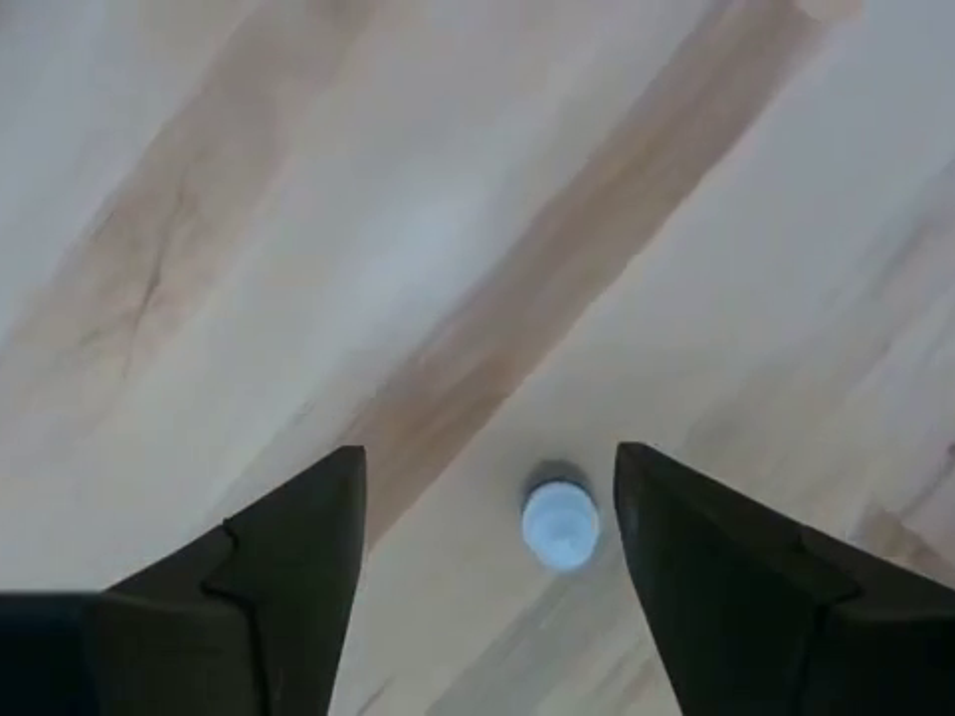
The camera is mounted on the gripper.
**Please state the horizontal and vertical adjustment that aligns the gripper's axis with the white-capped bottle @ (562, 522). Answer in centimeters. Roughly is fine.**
Shift 2cm to the right and 4cm down.

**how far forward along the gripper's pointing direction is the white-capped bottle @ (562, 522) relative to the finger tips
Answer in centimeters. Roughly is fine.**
Still 4cm.

